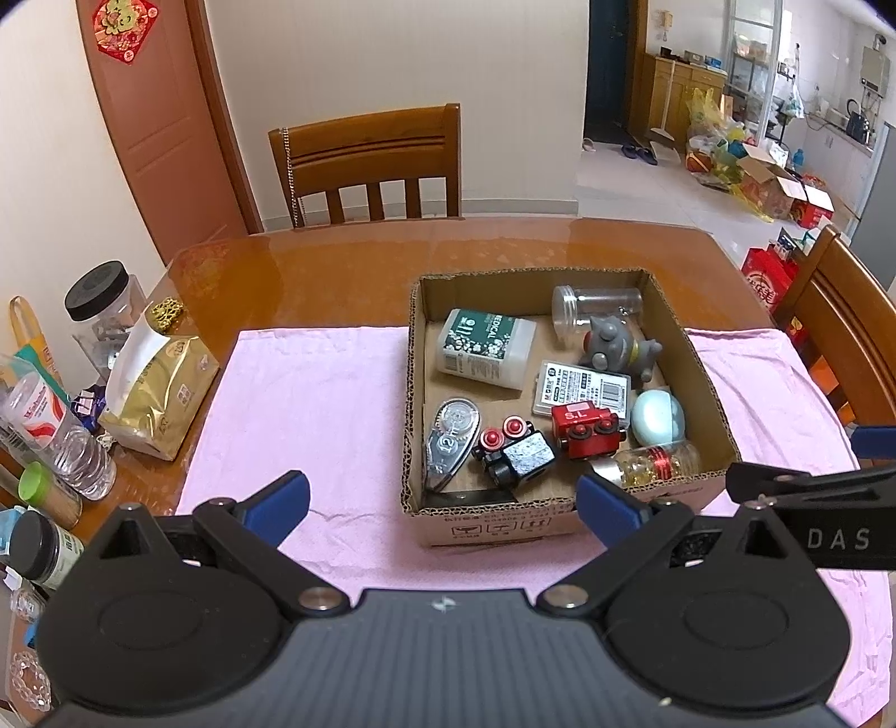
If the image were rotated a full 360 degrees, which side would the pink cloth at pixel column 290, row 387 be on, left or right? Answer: Left.
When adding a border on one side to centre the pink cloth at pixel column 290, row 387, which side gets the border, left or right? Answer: Left.
